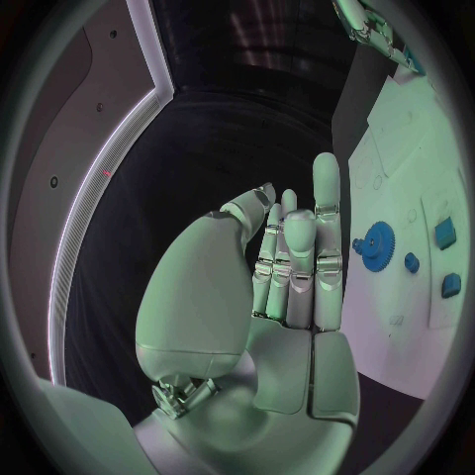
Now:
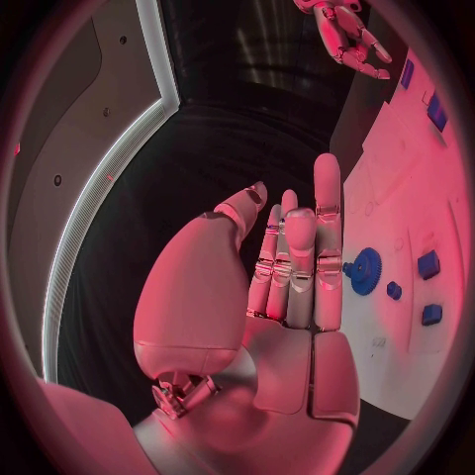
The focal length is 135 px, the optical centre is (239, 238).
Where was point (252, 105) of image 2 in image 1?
[249, 88]
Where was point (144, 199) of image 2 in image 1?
[143, 190]
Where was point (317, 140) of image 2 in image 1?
[317, 120]
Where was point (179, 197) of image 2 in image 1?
[178, 185]
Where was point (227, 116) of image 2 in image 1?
[223, 100]
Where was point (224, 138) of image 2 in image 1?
[221, 122]
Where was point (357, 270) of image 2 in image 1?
[369, 245]
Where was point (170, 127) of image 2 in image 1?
[165, 116]
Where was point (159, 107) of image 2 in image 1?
[153, 97]
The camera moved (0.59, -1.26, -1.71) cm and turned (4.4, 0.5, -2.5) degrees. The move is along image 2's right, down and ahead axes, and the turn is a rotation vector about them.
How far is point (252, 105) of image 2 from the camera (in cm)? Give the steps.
Same point in image 1: (249, 88)
Lens distortion: too large to triangulate
Depth by eye ≈ 101.2 cm
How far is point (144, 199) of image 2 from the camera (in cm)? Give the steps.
Same point in image 1: (143, 190)
Lens distortion: too large to triangulate
Depth by eye ≈ 79.6 cm
